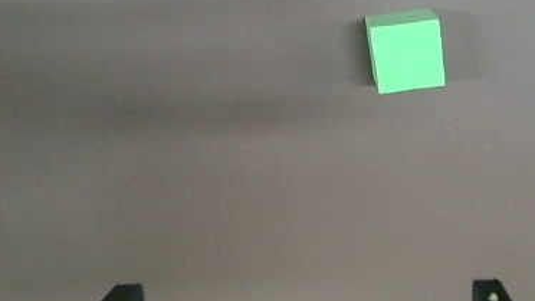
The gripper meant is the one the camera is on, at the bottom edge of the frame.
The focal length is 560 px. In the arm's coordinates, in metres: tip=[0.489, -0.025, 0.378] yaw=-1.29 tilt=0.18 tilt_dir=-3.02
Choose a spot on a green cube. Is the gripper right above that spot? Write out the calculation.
Green cube: at (406, 39)
Going straight down, the gripper lands at: (343, 31)
Error right in the picture ≈ 0.055 m
Error up in the picture ≈ 0.004 m
Picture right, in the arm's axes = (cos(yaw), sin(yaw)) = (cos(-1.29), sin(-1.29)) = (0.277, -0.961)
Picture up, in the arm's axes = (-sin(yaw), cos(yaw)) = (0.961, 0.277)
Move = error right × picture right + error up × picture up = 0.055 × (0.277, -0.961) + 0.004 × (0.961, 0.277) = (0.019, -0.052) m
New position = tip + move = (0.489, -0.025) + (0.019, -0.052) = (0.508, -0.077) m
Length of the move = √(0.019² + (-0.052)²) = 0.055 m
Lined up (within 0.02 m)? 0.055 ≥ 0.02, so no
